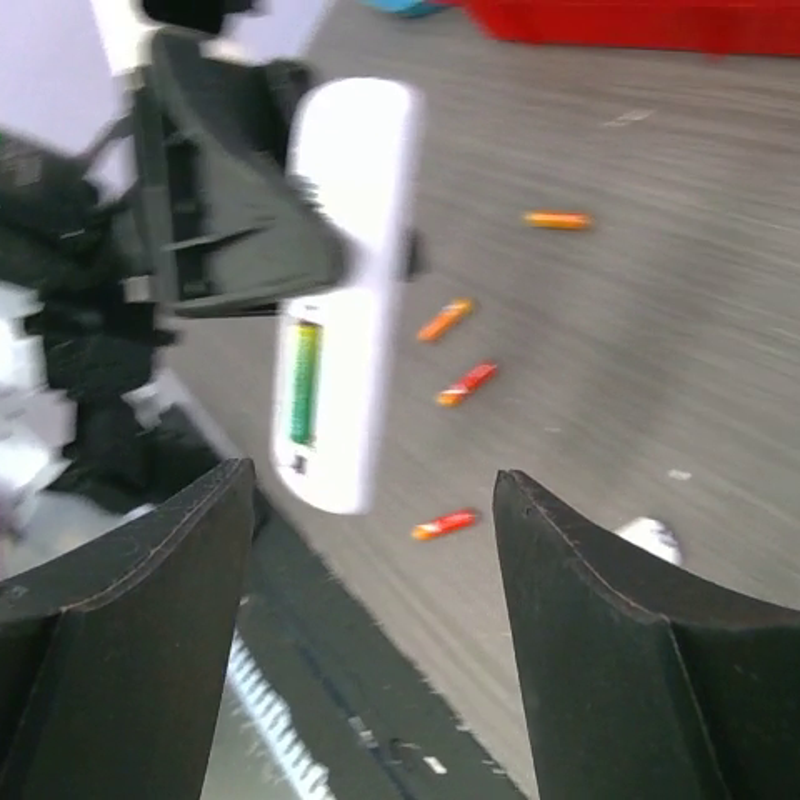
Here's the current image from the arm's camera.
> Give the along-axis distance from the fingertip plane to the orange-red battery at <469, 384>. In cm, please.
20.6 cm in the pointing direction.
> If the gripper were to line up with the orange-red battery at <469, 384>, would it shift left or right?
Right!
